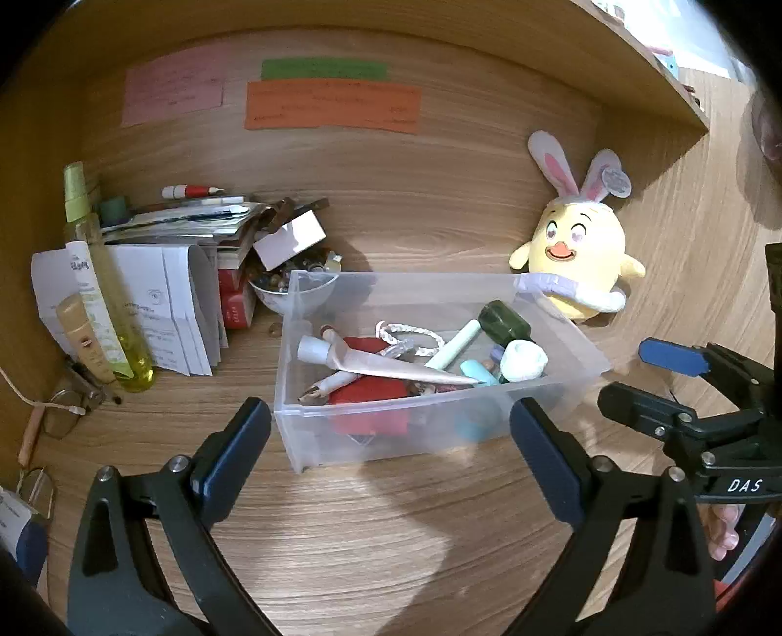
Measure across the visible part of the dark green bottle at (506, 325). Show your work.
Physical size ≈ 4.2 cm
Edges: (492, 341), (518, 313)
Size in the image = sqrt((518 - 492)^2 + (341 - 313)^2) = 38 px
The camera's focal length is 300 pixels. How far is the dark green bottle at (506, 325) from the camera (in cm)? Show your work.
Depth = focal length * physical size / size in the image = 300 * 4.2 / 38 = 33.2 cm
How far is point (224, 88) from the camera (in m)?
0.231
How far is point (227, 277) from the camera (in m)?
0.262
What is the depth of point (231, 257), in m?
0.255
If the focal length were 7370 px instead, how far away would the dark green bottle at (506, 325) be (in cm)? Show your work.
Depth = focal length * physical size / size in the image = 7370 * 4.2 / 38 = 814.6 cm
